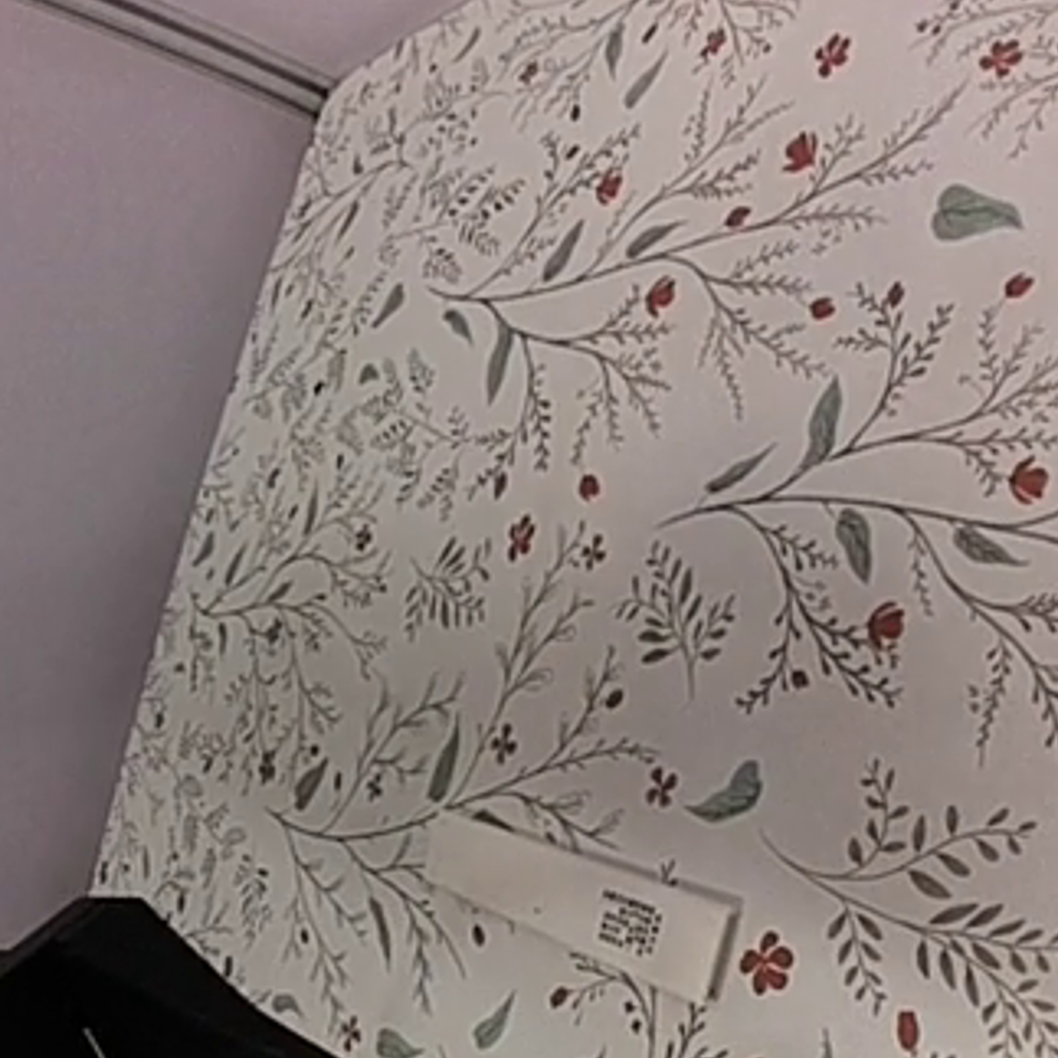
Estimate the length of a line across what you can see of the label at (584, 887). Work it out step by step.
Real size: about 3.0 cm
Edge pixels: (565, 946), (595, 856)
Size in the image = sqrt((595 - 565)^2 + (946 - 856)^2) = 95 px
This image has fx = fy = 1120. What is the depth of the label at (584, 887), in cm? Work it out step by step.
Distance from the camera = focal length * real size / size in the image = 1120 * 3.0 / 95 = 35.4 cm
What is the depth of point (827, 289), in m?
0.31
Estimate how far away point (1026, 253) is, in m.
0.25
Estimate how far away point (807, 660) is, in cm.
28.8
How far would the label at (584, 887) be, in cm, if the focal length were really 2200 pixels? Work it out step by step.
Distance from the camera = focal length * real size / size in the image = 2200 * 3.0 / 95 = 69.5 cm
